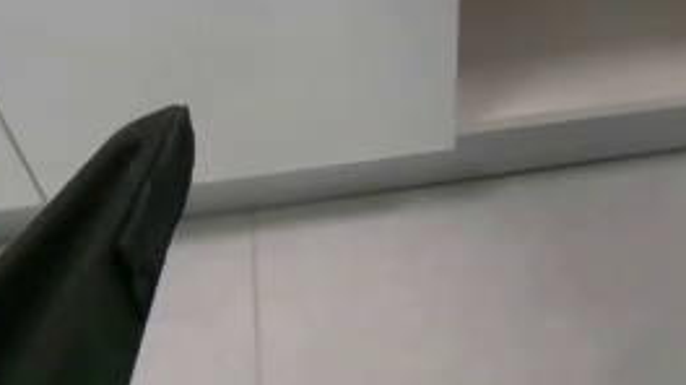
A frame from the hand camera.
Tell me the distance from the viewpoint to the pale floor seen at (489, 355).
807 mm.

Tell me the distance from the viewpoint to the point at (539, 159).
938 mm.

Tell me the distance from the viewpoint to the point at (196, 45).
722 mm.

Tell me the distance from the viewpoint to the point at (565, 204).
913 mm.

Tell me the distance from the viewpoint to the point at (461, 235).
897 mm.

